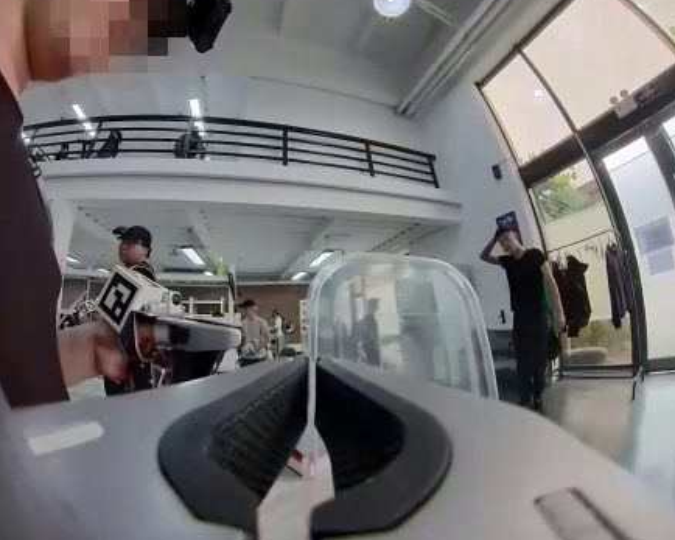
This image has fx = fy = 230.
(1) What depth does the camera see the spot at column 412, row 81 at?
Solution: 12.1 feet
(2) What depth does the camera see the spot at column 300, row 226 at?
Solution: 12.3 feet
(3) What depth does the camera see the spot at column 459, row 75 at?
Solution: 9.7 feet
